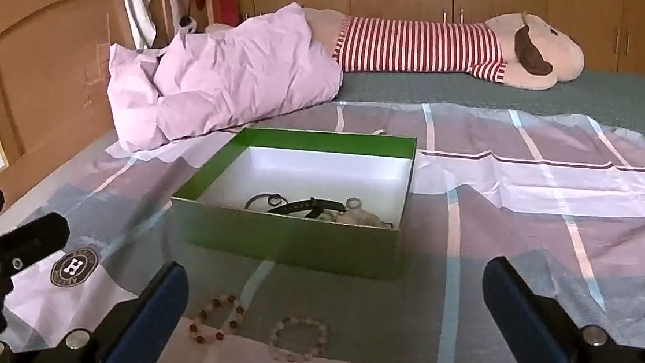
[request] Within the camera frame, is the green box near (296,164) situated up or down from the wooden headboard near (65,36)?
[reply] Down.
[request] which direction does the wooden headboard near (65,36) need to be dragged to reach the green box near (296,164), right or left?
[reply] Right.
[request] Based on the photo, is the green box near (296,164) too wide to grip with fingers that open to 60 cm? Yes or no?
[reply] No.
